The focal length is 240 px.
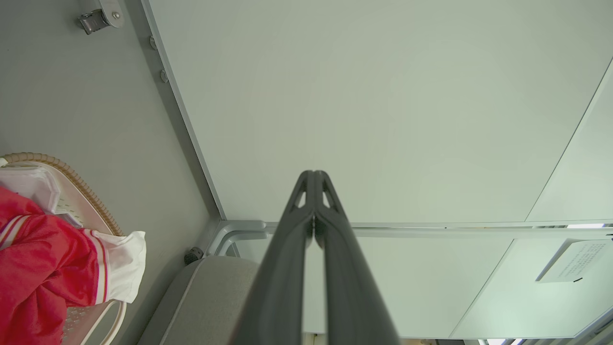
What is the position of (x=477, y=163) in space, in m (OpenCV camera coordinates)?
(0.503, -0.006, 0.689)

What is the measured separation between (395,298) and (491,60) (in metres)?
1.125

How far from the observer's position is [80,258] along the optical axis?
348 mm

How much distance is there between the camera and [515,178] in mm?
709

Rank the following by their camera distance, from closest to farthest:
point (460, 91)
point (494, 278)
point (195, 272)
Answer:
point (460, 91), point (195, 272), point (494, 278)

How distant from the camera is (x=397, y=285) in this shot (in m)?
1.113

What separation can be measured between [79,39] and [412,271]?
4.346ft

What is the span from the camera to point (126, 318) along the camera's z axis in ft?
1.840

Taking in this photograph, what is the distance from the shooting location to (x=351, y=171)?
2.497ft

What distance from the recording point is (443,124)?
2.085 feet

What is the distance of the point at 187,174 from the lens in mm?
827

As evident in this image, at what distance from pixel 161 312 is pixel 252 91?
0.629 m

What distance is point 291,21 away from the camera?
53.8cm

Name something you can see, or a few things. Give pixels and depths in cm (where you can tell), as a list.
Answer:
- seat (211, 297): 60.7 cm
- basket (71, 180): 31.9 cm
- clothing (38, 269)

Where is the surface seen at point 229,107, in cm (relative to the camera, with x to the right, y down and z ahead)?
(-22.1, -16.5, 67.2)

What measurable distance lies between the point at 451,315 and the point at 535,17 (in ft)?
4.518

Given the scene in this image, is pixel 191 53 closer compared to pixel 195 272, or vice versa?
pixel 191 53

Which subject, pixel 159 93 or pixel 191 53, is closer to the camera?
pixel 191 53
